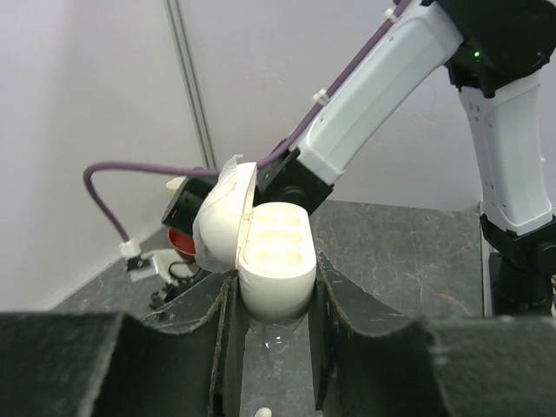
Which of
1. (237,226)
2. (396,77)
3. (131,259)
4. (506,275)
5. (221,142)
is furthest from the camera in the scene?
(221,142)

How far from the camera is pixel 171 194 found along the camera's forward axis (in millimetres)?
772

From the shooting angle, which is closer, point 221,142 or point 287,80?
point 287,80

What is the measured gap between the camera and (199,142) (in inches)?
39.29

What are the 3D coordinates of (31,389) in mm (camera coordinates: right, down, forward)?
(-22, 16, 30)

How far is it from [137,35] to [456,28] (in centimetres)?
72.4

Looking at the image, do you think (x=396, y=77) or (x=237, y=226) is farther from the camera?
(x=396, y=77)

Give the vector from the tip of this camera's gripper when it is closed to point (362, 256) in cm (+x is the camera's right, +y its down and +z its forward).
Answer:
(15.3, 7.0, 49.8)

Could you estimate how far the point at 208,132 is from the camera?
992 millimetres

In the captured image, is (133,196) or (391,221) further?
(133,196)

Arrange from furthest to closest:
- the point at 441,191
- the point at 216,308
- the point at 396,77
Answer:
the point at 441,191, the point at 396,77, the point at 216,308

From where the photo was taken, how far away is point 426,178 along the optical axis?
2.550 feet

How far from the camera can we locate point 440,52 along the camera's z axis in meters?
0.302

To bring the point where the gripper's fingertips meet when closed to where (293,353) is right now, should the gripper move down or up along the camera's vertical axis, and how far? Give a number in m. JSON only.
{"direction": "down", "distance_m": 0.182}

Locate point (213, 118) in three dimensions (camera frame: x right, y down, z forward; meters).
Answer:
(-0.198, -0.258, 0.964)

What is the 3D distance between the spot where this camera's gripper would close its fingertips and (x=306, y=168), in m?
0.191

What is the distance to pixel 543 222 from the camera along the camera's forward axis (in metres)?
0.406

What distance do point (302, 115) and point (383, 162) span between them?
227mm

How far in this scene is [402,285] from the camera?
0.563m

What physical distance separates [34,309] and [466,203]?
91.6cm

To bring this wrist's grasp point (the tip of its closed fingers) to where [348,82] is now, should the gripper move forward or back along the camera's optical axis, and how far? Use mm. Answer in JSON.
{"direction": "forward", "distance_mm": 171}

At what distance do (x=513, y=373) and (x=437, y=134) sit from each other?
2.567ft

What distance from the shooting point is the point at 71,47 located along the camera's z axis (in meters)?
0.647

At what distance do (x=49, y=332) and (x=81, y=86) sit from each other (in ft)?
2.582

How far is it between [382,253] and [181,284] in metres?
0.407

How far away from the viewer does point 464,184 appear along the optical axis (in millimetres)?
753

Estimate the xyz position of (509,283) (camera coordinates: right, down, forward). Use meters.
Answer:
(0.321, 0.105, 0.477)
